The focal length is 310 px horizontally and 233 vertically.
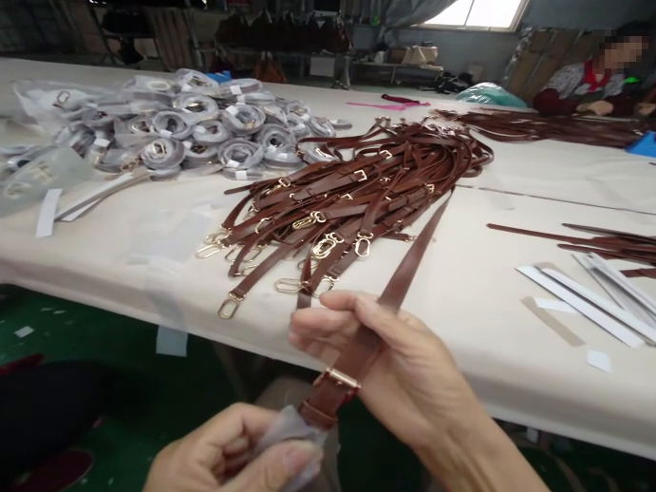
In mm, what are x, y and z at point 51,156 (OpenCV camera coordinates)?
(-554, -237, 579)

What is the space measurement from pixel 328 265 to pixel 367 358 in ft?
0.832

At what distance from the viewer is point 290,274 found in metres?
0.472

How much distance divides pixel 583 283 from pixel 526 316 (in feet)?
0.479

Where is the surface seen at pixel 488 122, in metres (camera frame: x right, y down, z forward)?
(0.703, -0.714, 1.239)

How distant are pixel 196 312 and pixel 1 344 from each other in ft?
3.683

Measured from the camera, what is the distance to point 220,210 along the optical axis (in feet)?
1.911

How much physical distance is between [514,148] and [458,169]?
38.9 cm

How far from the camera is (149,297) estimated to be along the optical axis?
0.486 metres

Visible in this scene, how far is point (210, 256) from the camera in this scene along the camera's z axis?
0.495 metres

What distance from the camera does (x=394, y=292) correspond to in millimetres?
267

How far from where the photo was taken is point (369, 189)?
607mm

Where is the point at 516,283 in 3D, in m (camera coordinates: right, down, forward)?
(0.294, 0.074, 0.496)

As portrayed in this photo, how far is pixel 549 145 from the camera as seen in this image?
1013 millimetres

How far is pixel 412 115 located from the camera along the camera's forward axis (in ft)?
4.389

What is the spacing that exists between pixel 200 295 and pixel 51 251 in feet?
0.929

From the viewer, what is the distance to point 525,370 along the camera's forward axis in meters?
0.405
